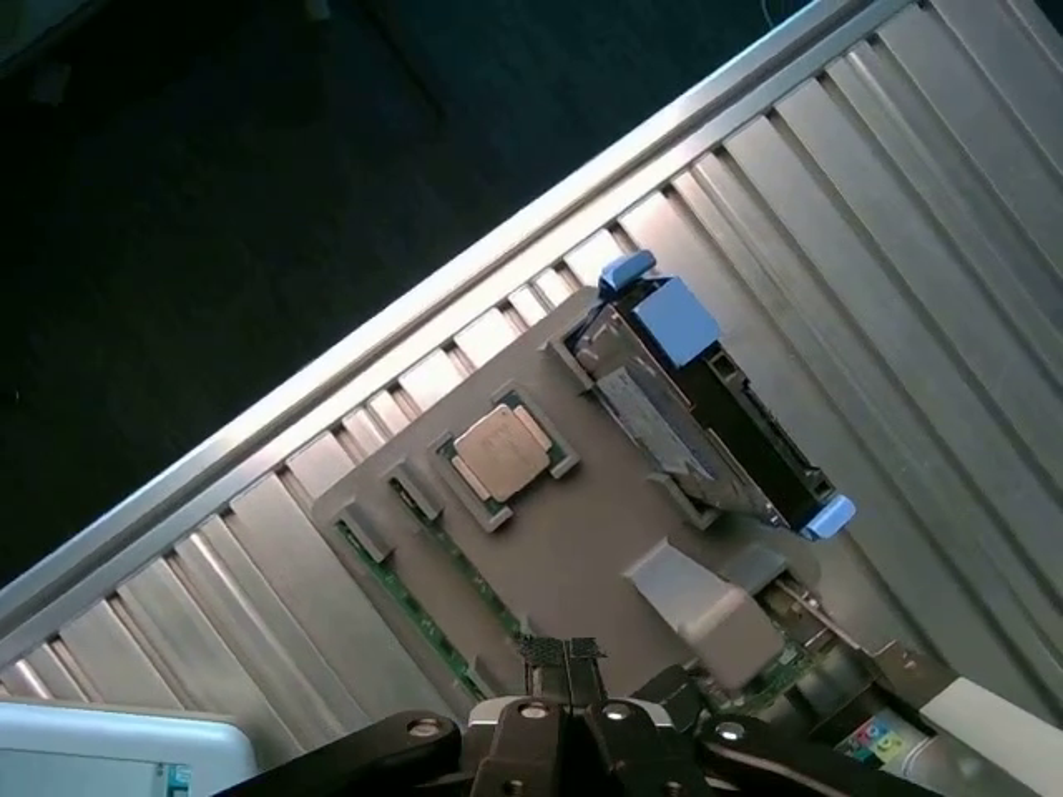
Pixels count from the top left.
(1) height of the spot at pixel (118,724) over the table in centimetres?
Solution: About 3.9 cm.
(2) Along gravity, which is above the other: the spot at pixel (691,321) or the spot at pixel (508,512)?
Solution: The spot at pixel (691,321).
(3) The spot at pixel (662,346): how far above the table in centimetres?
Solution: About 16.2 cm.
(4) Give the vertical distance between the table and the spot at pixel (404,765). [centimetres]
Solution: About 28.7 cm.
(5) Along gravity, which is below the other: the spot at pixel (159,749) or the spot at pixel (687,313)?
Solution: The spot at pixel (159,749).
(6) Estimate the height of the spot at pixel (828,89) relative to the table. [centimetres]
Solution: About 0.0 cm.
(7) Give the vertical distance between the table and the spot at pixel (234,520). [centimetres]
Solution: About 0.0 cm.
